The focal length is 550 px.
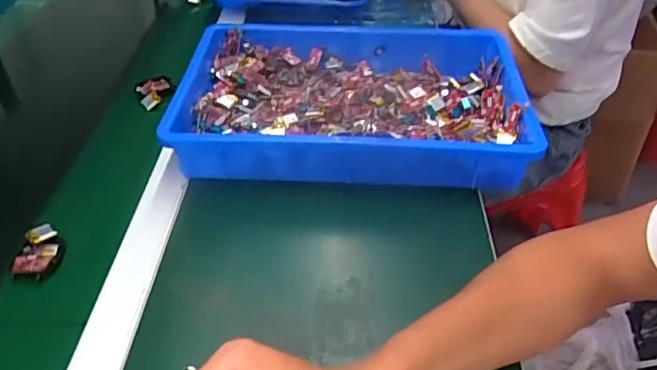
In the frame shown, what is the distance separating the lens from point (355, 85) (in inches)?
25.10

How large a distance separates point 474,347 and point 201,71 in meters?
0.46

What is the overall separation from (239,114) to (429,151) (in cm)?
22.2

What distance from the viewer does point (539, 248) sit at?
1.408 ft

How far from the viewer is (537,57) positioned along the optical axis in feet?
2.55

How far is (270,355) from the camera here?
1.025 feet

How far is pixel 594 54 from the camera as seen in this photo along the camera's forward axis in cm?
83.8

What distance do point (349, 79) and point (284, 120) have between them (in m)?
0.12

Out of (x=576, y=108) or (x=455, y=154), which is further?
(x=576, y=108)

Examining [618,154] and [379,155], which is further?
[618,154]

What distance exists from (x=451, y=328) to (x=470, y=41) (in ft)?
1.45

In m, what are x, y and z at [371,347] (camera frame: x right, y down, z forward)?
(0.033, 0.125, 0.425)

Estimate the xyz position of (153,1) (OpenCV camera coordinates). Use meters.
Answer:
(-0.497, -0.522, 1.571)

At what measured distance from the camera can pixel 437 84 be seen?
0.67 metres

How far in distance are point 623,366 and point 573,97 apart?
1.359 ft

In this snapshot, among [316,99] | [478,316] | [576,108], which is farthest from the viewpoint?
[576,108]

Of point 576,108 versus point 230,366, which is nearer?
point 230,366

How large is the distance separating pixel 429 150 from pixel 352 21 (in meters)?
0.37

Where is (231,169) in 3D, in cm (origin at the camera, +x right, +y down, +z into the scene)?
(-9.7, -1.6, 55.3)

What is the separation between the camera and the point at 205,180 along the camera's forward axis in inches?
22.47

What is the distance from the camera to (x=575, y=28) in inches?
29.14

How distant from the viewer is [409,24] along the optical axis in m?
0.80

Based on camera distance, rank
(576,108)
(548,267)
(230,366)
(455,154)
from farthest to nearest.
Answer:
(576,108)
(455,154)
(548,267)
(230,366)
